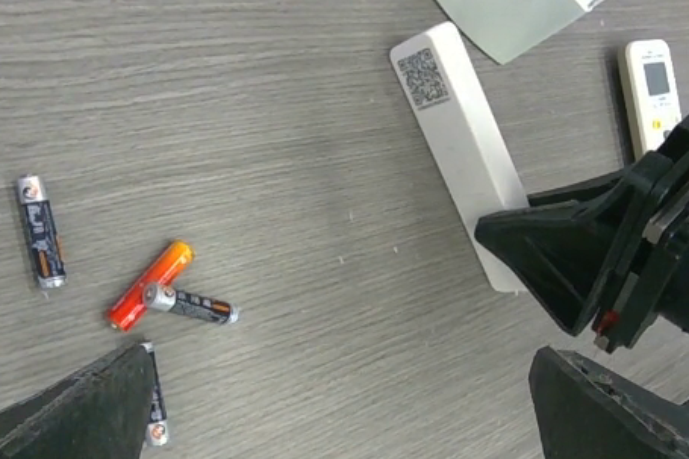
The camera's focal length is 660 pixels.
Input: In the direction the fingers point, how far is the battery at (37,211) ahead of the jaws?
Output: 9.0cm
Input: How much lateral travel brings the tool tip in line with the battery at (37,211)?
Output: 11.7cm left
